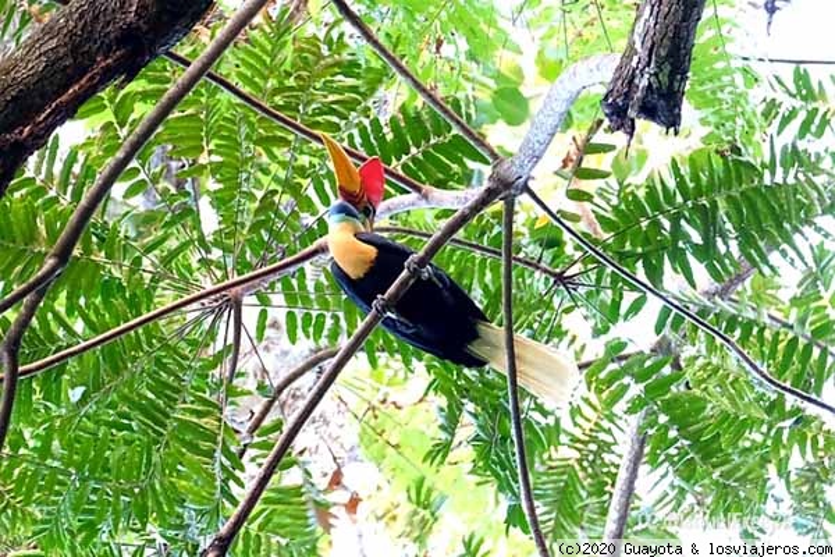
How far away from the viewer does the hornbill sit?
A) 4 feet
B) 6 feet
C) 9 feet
C)
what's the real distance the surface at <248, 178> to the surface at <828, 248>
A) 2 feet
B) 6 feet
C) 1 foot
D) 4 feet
D)
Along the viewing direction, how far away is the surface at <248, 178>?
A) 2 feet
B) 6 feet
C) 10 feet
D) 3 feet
C)
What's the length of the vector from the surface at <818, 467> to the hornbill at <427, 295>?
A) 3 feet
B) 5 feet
A)
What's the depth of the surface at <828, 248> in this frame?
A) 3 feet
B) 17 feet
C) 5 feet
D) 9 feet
D)
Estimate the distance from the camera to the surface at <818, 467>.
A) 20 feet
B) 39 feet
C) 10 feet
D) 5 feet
C)
